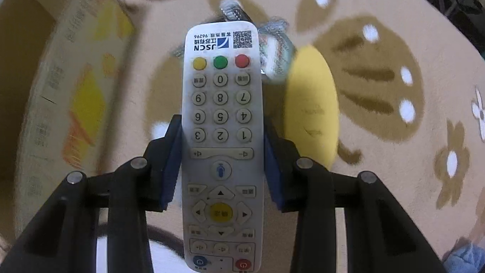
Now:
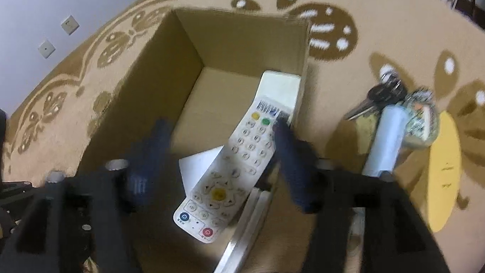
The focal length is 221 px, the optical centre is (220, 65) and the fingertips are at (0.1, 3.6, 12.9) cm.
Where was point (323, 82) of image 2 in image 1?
[153, 21]
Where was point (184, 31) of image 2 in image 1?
out of view
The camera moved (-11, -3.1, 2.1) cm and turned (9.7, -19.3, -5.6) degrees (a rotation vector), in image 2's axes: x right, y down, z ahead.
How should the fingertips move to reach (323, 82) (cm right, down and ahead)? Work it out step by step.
In image 1: (153, 21)
Lens distortion: too large to triangulate
Depth ≈ 23.8 cm
Right of the camera ≈ 12.1 cm
Down from the camera ≈ 2.0 cm
Offset = (right, down, depth) − fingertips = (12.1, 2.0, 23.8) − (0.1, 3.6, 12.9) = (12.0, -1.6, 10.9) cm
Between the fingers? no
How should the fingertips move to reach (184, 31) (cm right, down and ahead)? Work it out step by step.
In image 1: out of view, so can't triangulate
Depth ≈ 24.2 cm
Right of the camera = (x − centre x) × depth / focal length = (184 − 220) × 24.2 / 221 = -3.9 cm
Down from the camera = (y − centre y) × depth / focal length = (31 − 65) × 24.2 / 221 = -3.7 cm
Offset = (right, down, depth) − fingertips = (-3.9, -3.7, 24.2) − (0.1, 3.6, 12.9) = (-4.0, -7.3, 11.3) cm
Between the fingers? no
